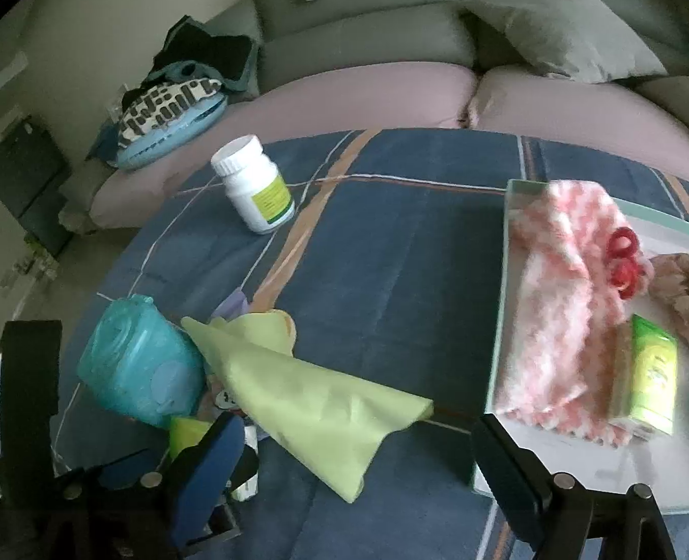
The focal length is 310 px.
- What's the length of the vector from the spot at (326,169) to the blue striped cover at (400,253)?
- 17.4 centimeters
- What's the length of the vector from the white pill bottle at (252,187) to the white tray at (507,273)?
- 22.9 centimeters
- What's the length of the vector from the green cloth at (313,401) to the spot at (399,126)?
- 42.9 centimeters
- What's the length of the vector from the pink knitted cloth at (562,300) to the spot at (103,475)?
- 28.7 centimeters
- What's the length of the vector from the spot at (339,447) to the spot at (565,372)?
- 13.1 centimeters
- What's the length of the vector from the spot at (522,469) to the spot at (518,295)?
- 12.7 centimeters
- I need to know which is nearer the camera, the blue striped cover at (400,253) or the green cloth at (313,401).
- The green cloth
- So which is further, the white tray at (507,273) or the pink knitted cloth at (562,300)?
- The white tray
